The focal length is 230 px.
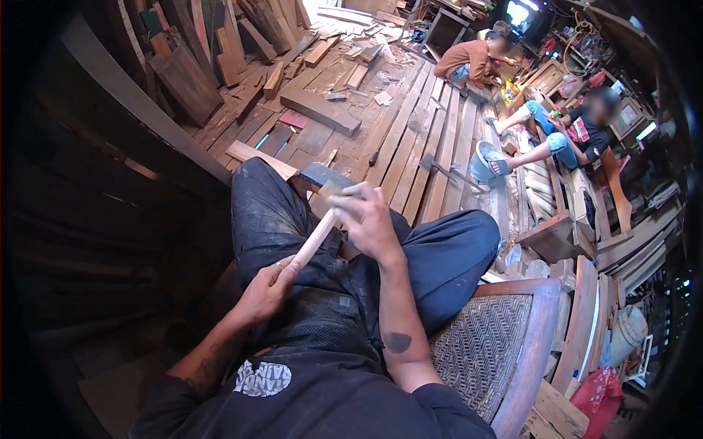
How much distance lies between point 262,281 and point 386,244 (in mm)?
206

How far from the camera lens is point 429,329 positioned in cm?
42.3

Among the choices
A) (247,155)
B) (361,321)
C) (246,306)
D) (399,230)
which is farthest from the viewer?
(247,155)

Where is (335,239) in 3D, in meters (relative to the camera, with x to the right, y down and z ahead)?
(-0.057, 0.060, 0.611)

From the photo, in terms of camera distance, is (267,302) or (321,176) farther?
(321,176)

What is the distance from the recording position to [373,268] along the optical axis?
0.450 m

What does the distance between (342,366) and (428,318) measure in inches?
8.43

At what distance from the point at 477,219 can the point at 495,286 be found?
145mm

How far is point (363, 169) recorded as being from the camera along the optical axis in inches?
45.19

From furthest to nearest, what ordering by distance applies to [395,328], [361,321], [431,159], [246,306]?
1. [431,159]
2. [361,321]
3. [395,328]
4. [246,306]

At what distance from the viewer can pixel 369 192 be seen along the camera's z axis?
1.314 feet

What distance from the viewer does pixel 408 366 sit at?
334 mm

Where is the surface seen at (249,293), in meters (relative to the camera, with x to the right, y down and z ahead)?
(-0.165, 0.118, 0.306)

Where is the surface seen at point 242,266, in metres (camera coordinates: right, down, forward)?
(-0.266, 0.113, 0.469)

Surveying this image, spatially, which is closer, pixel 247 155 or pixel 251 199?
pixel 251 199

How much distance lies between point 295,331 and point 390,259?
7.58 inches

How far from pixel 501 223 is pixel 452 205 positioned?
410 mm

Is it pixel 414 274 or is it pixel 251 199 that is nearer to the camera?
pixel 414 274

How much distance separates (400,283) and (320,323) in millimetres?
144

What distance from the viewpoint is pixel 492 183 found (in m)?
1.535

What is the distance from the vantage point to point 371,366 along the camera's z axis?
31.3cm

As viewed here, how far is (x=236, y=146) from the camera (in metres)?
1.174

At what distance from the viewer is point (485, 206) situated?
1448 mm
